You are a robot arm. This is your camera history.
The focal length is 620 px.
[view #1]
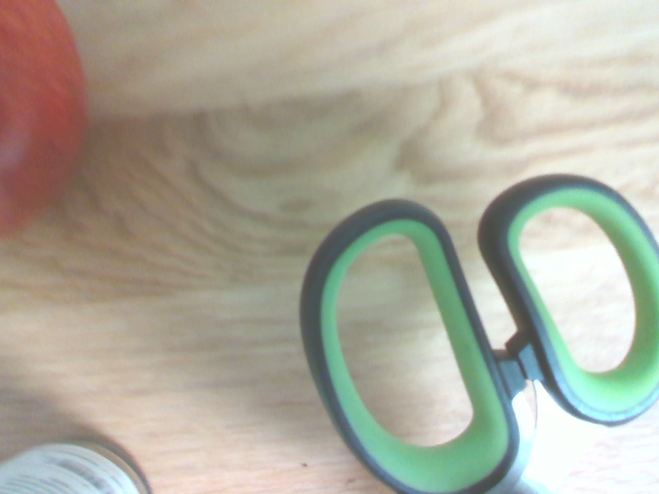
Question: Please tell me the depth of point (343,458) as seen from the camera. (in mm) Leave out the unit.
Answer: 188

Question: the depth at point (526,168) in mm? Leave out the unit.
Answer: 185

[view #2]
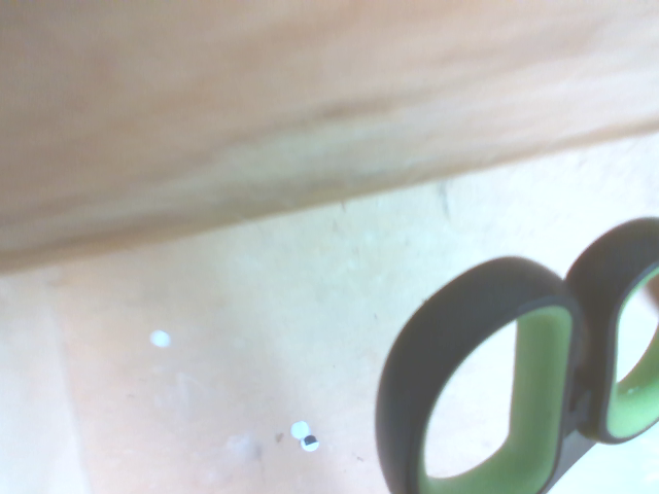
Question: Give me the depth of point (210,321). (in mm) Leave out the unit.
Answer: 316

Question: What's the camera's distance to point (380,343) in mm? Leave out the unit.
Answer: 317

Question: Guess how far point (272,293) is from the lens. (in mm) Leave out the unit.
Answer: 317

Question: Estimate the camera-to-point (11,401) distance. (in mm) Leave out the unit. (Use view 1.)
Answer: 188

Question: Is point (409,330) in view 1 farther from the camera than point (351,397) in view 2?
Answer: No

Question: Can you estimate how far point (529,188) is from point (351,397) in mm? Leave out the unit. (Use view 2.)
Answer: 140

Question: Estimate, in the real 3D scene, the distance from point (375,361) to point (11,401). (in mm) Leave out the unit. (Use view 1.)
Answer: 109

